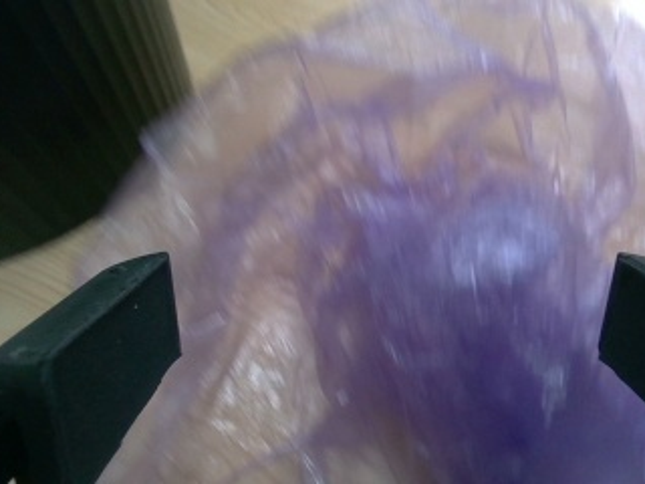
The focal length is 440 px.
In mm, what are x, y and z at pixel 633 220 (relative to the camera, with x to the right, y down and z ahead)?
(136, -9, 182)

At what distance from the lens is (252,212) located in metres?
0.201

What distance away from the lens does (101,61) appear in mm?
180

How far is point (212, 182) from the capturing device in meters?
0.213

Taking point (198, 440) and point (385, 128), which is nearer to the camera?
point (198, 440)

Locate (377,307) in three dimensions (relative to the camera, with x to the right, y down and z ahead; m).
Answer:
(0.022, 0.026, 0.172)

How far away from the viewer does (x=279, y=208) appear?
20.2 cm

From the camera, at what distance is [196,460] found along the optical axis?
0.148m

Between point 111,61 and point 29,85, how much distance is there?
35 millimetres

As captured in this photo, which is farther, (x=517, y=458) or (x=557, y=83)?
(x=557, y=83)

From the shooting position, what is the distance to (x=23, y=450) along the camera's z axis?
58mm

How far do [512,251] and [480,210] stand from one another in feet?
0.077

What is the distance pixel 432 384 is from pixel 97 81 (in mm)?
177

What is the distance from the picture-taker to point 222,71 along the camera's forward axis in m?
0.259

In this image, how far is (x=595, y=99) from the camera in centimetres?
22.3

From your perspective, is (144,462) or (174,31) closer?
(144,462)

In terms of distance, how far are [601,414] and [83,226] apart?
0.734ft

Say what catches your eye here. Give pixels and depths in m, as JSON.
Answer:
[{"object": "crumpled purple plastic bag", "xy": [426, 263], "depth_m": 0.180}, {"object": "black ribbed bin", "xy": [33, 122], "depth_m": 0.168}]
